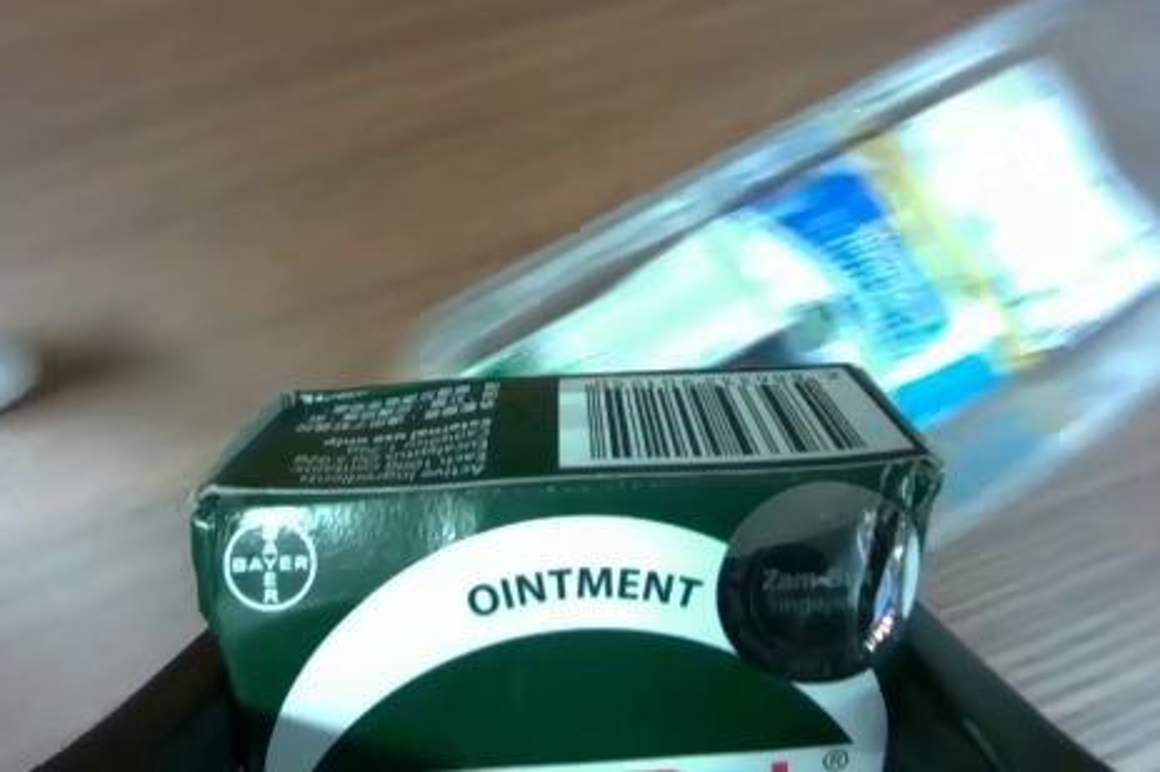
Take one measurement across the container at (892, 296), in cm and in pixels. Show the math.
Real span ~ 19.0 cm
Opposite edges: (797, 117), (1001, 501)
Span in the image = sqrt((1001 - 797)**2 + (501 - 117)**2) = 435 px
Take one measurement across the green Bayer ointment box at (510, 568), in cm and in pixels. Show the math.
Real span ~ 6.1 cm
Opposite edges: (196, 568), (916, 568)
Span in the image = 916 - 196 = 720 px
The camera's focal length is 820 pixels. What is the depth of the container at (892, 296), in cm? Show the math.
Distance from the camera = focal length * real span / span in the image = 820 * 19.0 / 435 = 35.8 cm
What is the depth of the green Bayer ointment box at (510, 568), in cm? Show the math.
Distance from the camera = focal length * real span / span in the image = 820 * 6.1 / 720 = 6.9 cm
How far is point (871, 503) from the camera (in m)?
0.067
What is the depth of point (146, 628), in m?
0.295
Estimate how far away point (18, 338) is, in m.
0.309
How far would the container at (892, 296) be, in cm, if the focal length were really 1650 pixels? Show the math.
Distance from the camera = focal length * real span / span in the image = 1650 * 19.0 / 435 = 72.1 cm
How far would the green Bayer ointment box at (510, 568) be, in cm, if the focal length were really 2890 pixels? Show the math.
Distance from the camera = focal length * real span / span in the image = 2890 * 6.1 / 720 = 24.5 cm
